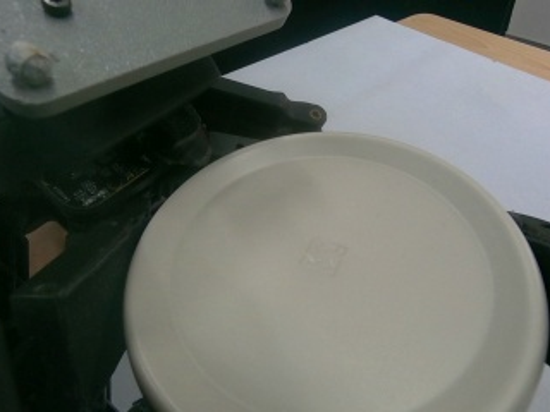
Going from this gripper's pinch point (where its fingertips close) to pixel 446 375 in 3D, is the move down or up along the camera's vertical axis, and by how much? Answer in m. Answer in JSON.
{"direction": "down", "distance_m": 0.022}

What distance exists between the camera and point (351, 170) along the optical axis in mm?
96

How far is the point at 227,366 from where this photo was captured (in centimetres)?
6.6

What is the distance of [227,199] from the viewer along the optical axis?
0.090m

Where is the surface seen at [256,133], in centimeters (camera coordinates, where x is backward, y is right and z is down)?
(-14.5, -0.7, -2.8)

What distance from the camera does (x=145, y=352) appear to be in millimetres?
66

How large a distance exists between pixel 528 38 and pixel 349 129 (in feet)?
5.791

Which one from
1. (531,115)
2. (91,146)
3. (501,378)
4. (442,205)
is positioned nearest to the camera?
(501,378)

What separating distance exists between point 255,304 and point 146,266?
0.024 metres

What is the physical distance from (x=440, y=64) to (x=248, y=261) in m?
0.439

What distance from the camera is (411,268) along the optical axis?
76 mm

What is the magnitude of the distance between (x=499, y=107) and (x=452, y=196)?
0.340 meters

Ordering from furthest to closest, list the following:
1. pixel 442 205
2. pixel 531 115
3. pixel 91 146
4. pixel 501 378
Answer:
pixel 531 115 → pixel 91 146 → pixel 442 205 → pixel 501 378

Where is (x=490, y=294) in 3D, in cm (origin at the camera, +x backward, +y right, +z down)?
(-7.1, 4.2, 1.7)

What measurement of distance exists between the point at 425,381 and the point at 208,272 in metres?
0.045

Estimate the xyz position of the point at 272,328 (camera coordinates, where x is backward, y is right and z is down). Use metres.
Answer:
(-0.070, 0.000, 0.023)

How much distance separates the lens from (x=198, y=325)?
2.79 inches

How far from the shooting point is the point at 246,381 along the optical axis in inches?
2.50

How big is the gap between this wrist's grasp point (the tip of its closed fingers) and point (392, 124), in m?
0.285

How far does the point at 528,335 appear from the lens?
0.064m

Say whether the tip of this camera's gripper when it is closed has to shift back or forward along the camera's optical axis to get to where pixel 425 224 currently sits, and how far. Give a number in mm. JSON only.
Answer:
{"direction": "back", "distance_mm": 29}

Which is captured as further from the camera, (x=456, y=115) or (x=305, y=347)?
(x=456, y=115)

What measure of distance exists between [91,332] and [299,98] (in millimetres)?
376

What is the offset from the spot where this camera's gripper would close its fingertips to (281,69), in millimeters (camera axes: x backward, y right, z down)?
(-349, -5, -175)

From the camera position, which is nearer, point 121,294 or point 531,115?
point 121,294

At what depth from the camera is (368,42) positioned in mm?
485

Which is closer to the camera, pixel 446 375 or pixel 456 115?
pixel 446 375
